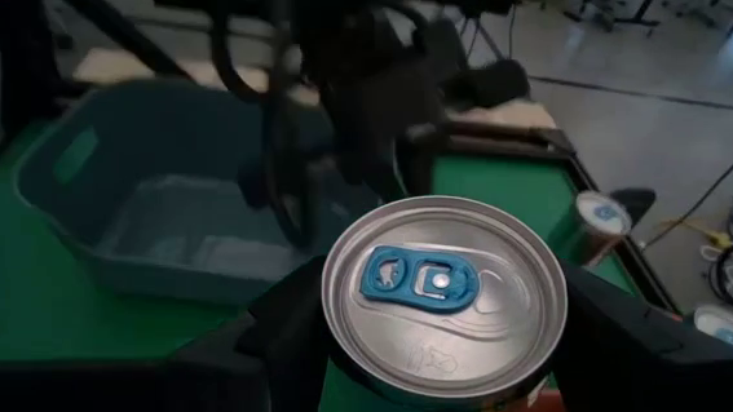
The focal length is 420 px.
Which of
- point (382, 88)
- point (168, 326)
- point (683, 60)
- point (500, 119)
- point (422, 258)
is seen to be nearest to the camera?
point (422, 258)

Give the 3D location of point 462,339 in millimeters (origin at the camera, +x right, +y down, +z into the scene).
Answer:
(19, 26, 82)

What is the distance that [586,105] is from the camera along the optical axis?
2.815 metres

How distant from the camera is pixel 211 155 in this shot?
459 mm

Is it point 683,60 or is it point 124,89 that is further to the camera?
point 683,60

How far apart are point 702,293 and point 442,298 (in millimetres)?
2210

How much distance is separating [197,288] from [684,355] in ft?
1.123

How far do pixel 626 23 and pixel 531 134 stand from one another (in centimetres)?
478.5

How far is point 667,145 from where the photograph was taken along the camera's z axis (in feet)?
8.631

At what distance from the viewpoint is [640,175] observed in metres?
2.322

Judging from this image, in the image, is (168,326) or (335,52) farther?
(168,326)

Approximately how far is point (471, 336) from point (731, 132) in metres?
3.912

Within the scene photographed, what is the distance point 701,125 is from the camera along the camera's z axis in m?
2.919

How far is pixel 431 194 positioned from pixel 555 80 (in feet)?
10.352

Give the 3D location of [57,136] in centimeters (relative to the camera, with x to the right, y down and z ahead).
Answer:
(-23.6, -5.3, 33.2)

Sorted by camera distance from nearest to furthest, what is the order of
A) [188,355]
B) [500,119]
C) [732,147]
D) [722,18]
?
[188,355] < [500,119] < [732,147] < [722,18]

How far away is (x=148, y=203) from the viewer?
442 millimetres

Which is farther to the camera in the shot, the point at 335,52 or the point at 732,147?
the point at 732,147

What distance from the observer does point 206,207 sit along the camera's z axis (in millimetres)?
456

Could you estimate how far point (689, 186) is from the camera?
232.4 cm

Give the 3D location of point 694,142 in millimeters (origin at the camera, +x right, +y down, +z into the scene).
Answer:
(2209, -426, 2712)

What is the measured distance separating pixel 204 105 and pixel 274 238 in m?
0.149

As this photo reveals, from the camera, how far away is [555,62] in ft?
10.662
